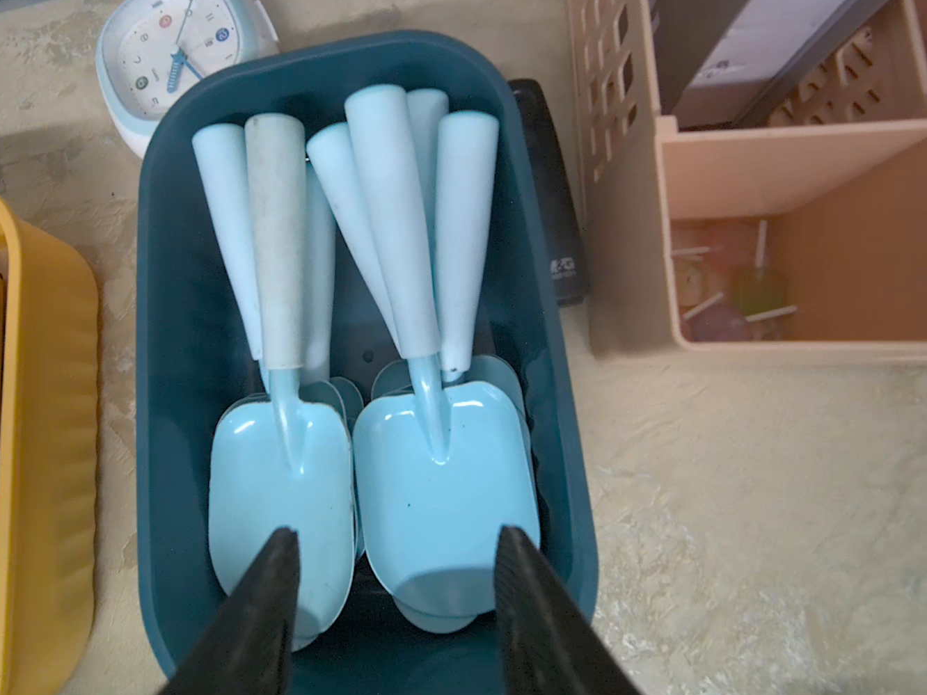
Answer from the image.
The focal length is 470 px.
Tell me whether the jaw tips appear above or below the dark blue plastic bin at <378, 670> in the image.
Above
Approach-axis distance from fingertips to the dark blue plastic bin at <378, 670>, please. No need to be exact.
Around 0.04 m
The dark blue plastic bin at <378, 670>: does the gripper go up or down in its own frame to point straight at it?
Down
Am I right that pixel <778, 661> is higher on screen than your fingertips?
No
